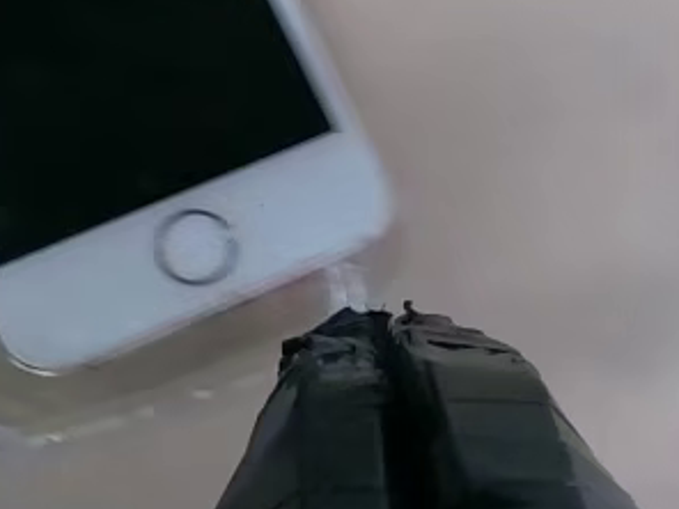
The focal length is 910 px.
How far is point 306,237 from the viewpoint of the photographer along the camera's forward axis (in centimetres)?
12.3

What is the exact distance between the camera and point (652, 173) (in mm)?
149

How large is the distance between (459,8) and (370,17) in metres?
0.016

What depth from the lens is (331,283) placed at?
13.2 cm

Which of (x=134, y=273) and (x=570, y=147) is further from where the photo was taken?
(x=570, y=147)

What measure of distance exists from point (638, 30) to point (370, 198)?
2.44 inches

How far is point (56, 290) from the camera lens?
0.116 metres

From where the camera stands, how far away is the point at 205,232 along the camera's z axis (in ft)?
0.393

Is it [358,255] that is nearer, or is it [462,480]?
[462,480]

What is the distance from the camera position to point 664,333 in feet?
0.469

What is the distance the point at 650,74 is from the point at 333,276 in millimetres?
66

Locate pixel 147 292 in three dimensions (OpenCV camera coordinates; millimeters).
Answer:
(-25, 5, 117)

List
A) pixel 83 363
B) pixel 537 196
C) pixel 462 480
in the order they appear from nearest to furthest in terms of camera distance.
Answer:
pixel 462 480
pixel 83 363
pixel 537 196

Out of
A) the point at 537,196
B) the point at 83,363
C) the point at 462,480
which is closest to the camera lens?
the point at 462,480

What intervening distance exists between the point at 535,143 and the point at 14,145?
0.261ft

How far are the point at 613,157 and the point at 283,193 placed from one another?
58 mm

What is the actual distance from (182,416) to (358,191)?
1.55 inches

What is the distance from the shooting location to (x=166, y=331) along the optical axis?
0.118 meters

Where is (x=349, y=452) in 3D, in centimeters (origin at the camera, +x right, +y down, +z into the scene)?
(0.1, 1.5, 6.7)

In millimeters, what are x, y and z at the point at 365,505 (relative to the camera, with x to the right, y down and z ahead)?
(2, 17, 62)

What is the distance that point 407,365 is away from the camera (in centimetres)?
7.9

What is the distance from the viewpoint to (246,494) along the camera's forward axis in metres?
0.067
